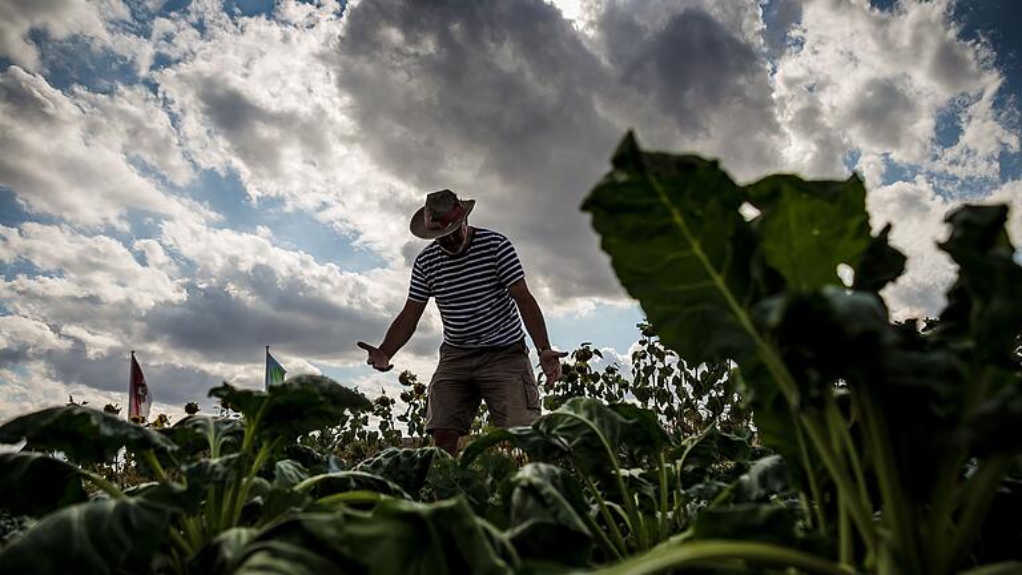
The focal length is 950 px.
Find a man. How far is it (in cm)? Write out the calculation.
Pixel: (470, 322)
Edges: (446, 189), (494, 423)
Size in the image = sqrt((494 - 446)**2 + (423 - 189)**2) = 239 px
Actual size ~ 118.4 cm
Distance from the camera = focal length * actual size / size in the image = 950 * 118.4 / 239 = 470.6 cm
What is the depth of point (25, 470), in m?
2.098
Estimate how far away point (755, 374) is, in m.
1.940
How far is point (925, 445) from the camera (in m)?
1.802
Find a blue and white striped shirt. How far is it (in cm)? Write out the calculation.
Pixel: (471, 289)
Edges: (435, 241), (503, 344)
Size in the image = sqrt((503 - 435)**2 + (344 - 241)**2) = 123 px
Actual size ~ 60.9 cm
Distance from the camera = focal length * actual size / size in the image = 950 * 60.9 / 123 = 470.4 cm
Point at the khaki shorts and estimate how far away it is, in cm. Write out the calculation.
Pixel: (481, 385)
Edges: (427, 398), (535, 380)
Size in the image = sqrt((535 - 427)**2 + (398 - 380)**2) = 109 px
Actual size ~ 54.2 cm
Distance from the camera = focal length * actual size / size in the image = 950 * 54.2 / 109 = 472.4 cm
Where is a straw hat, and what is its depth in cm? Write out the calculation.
Pixel: (441, 214)
Edges: (411, 230), (474, 200)
Size in the image = sqrt((474 - 411)**2 + (230 - 200)**2) = 70 px
Actual size ~ 34.5 cm
Distance from the camera = focal length * actual size / size in the image = 950 * 34.5 / 70 = 468.2 cm
